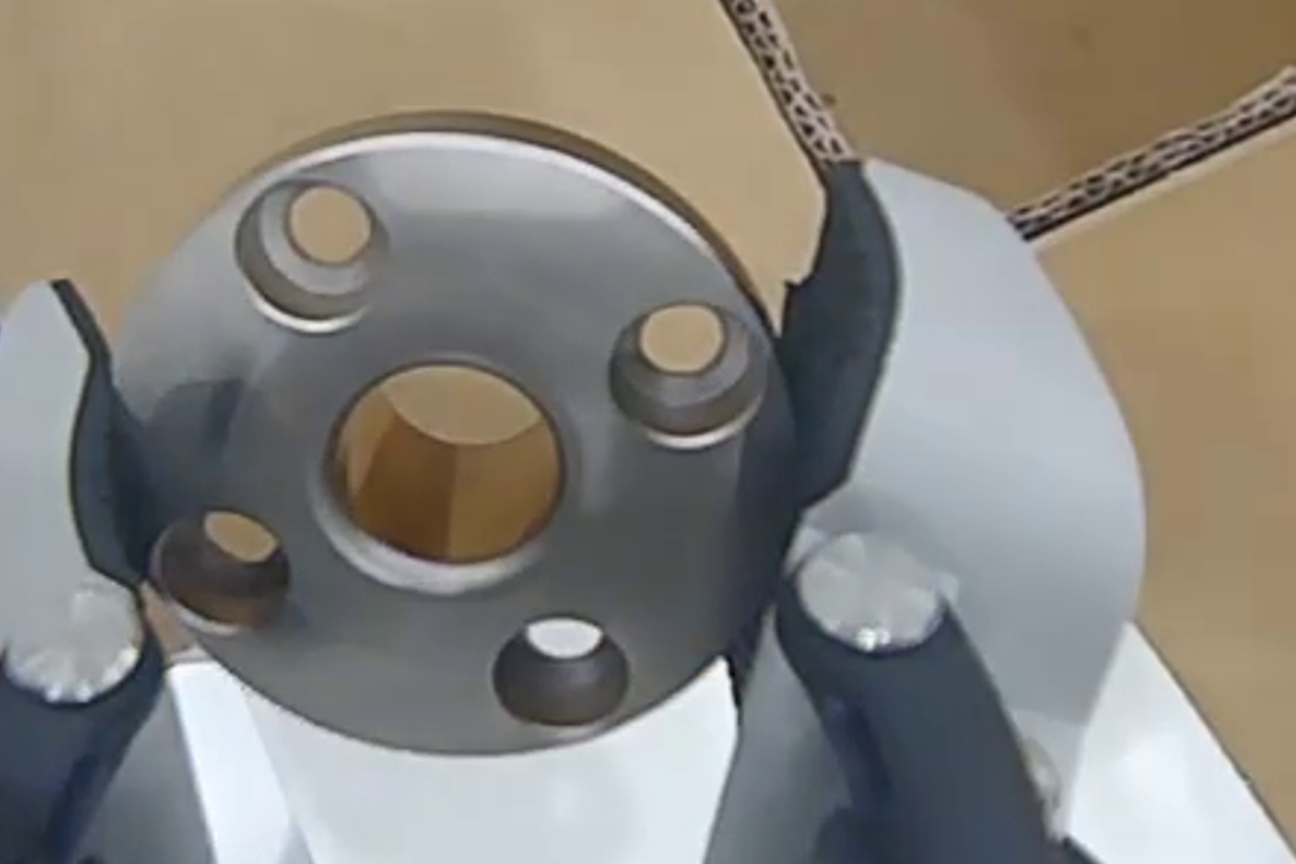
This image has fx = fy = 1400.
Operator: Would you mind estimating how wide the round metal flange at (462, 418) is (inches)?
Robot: 2.1
